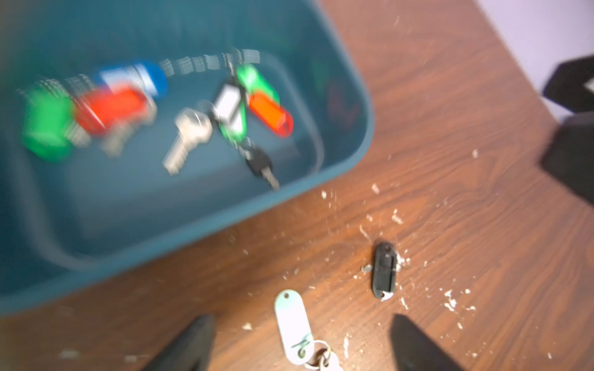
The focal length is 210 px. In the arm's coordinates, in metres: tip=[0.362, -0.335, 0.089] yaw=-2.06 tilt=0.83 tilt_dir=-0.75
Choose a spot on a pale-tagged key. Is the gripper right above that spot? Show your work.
Pale-tagged key: pixel (294, 323)
Going straight down, the gripper lands at: (271, 300)
Offset right in the picture ≈ 0.017 m
Offset up in the picture ≈ -0.016 m
Picture right, in the arm's axes = (cos(yaw), sin(yaw)) = (cos(-2.06), sin(-2.06)) = (-0.470, -0.883)
Picture up, in the arm's axes = (-sin(yaw), cos(yaw)) = (0.883, -0.470)
Move = offset right · picture right + offset up · picture up = 0.017 · (-0.470, -0.883) + (-0.016) · (0.883, -0.470) = (-0.022, -0.007) m
New position = tip + move = (0.362, -0.335) + (-0.022, -0.007) = (0.340, -0.342) m
Length of the move = √((-0.022)² + (-0.007)²) = 0.023 m
Lined up (within 0.02 m)? 0.023 ≥ 0.02, so no
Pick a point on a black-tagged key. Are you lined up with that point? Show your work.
Black-tagged key: pixel (384, 270)
Going straight down, the gripper lands at: (271, 300)
Offset right in the picture ≈ 0.103 m
Offset up in the picture ≈ 0.021 m
Picture right, in the arm's axes = (cos(yaw), sin(yaw)) = (cos(-2.06), sin(-2.06)) = (-0.470, -0.883)
Picture up, in the arm's axes = (-sin(yaw), cos(yaw)) = (0.883, -0.470)
Move = offset right · picture right + offset up · picture up = 0.103 · (-0.470, -0.883) + 0.021 · (0.883, -0.470) = (-0.030, -0.101) m
New position = tip + move = (0.362, -0.335) + (-0.030, -0.101) = (0.332, -0.436) m
Length of the move = √((-0.030)² + (-0.101)²) = 0.105 m
Lined up (within 0.02 m)? 0.105 ≥ 0.02, so no
